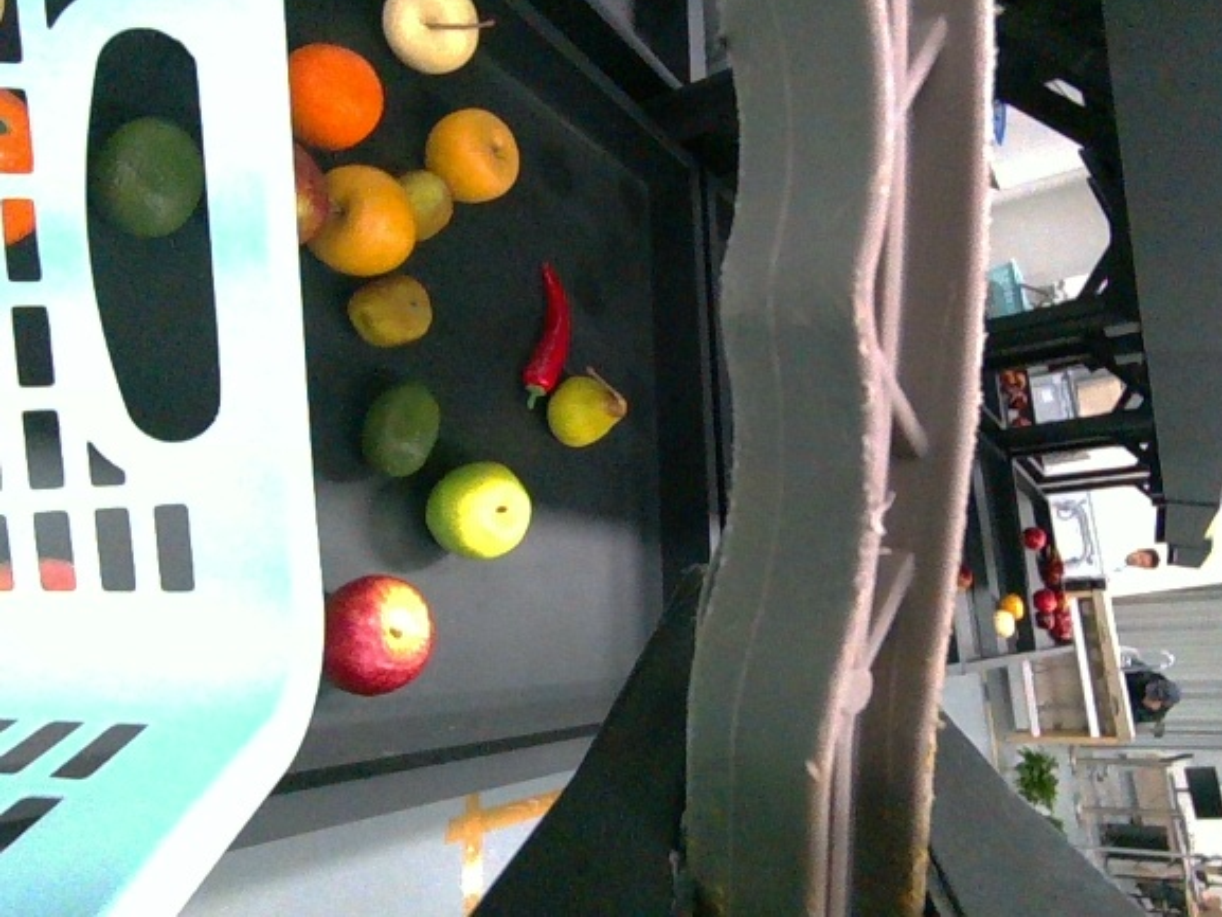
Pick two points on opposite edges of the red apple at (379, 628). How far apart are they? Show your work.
True size ≈ 7.8 cm
Endpoints: (379, 574), (379, 693)
Apparent size = 693 − 574 = 119 px
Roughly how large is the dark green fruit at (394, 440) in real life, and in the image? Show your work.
True size ≈ 7.1 cm
Endpoints: (380, 471), (422, 385)
Apparent size = √((422 − 380)² + (471 − 385)²) = 96 px
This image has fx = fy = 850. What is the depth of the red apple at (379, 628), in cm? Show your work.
Distance = focal length × true size ÷ apparent size = 850 × 7.8 ÷ 119 = 55.7 cm
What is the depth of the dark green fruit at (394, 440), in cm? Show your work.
Distance = focal length × true size ÷ apparent size = 850 × 7.1 ÷ 96 = 62.9 cm
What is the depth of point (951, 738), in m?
0.074
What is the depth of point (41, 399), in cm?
25.8
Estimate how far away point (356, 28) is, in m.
0.700
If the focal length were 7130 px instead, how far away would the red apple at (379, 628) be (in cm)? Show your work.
Distance = focal length × true size ÷ apparent size = 7130 × 7.8 ÷ 119 = 467.3 cm
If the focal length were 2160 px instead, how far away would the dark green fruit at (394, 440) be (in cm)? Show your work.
Distance = focal length × true size ÷ apparent size = 2160 × 7.1 ÷ 96 = 159.8 cm
